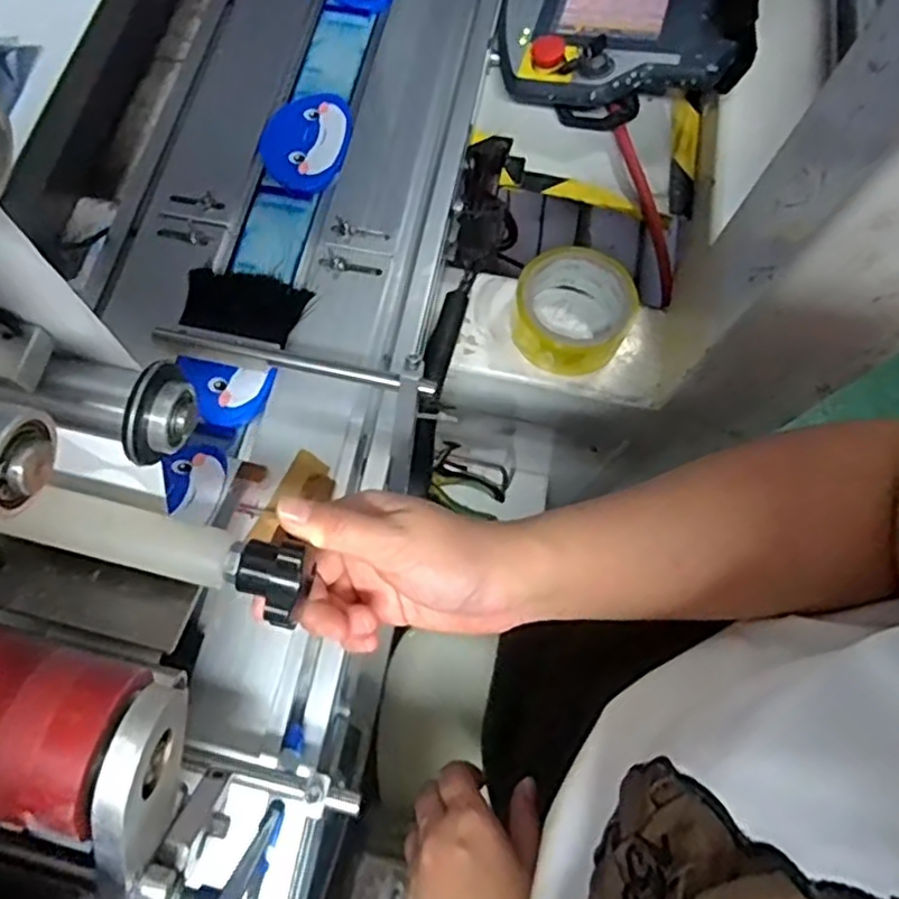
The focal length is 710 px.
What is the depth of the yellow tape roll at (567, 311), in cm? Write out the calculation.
Opposite edges: (575, 246), (575, 377)
Physical span ≈ 11.1 cm
Span in pixels = 377 - 246 = 131 px
Distance = focal length * physical span / span in pixels = 710 * 11.1 / 131 = 60.2 cm
